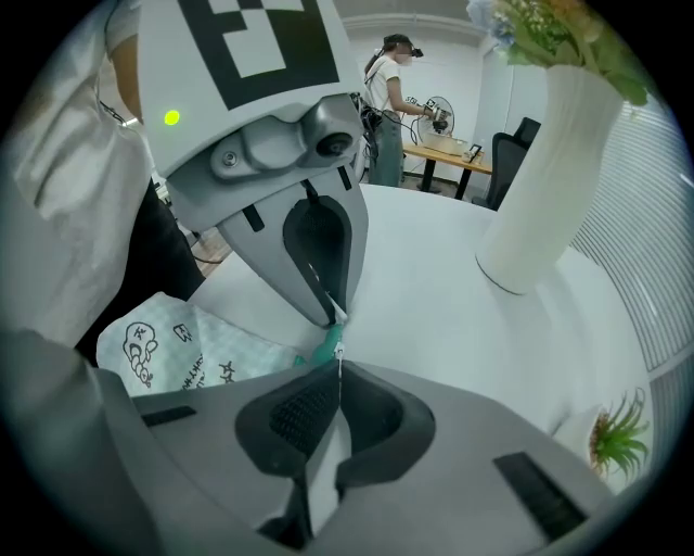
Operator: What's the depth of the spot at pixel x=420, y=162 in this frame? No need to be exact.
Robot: about 2395 mm
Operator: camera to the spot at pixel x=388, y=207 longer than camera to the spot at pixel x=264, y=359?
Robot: yes
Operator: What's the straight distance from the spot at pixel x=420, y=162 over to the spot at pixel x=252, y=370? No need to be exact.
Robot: about 3468 mm
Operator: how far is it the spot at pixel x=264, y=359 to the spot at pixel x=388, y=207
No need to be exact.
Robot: about 289 mm
